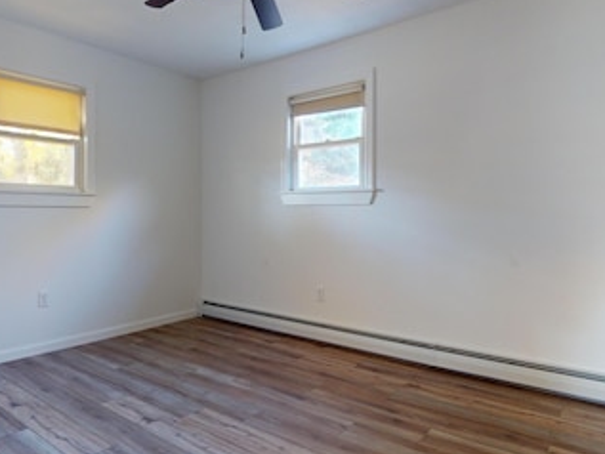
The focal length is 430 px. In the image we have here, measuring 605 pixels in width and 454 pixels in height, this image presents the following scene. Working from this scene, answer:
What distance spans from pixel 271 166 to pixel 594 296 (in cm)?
282

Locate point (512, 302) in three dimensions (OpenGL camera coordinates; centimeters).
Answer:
(141, -52, -297)

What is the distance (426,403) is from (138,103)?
3.66m

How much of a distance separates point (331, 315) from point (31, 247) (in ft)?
8.49

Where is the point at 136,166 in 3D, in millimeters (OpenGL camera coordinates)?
(-1648, 573, -4221)

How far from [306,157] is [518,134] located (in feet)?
5.95

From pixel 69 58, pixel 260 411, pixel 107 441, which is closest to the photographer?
pixel 107 441

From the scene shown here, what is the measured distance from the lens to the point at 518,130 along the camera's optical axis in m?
3.00

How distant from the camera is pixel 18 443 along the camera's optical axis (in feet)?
6.58

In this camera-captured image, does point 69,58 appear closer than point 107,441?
No

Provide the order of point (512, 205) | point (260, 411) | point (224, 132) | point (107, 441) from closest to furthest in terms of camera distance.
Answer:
point (107, 441) < point (260, 411) < point (512, 205) < point (224, 132)

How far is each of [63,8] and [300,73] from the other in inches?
76.8

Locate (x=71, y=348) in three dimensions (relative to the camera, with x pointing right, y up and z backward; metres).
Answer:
(-2.00, -1.06, -3.56)

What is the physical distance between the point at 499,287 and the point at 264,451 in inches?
76.7

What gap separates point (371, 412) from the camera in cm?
245

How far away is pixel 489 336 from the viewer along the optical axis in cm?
304

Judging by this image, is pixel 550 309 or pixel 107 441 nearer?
pixel 107 441

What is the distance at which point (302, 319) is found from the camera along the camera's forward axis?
13.2 feet

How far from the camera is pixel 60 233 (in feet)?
11.9

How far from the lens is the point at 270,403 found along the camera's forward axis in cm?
255

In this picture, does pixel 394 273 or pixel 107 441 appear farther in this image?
pixel 394 273

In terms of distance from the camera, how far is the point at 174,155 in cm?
461

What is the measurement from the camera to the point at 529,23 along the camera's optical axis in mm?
2982
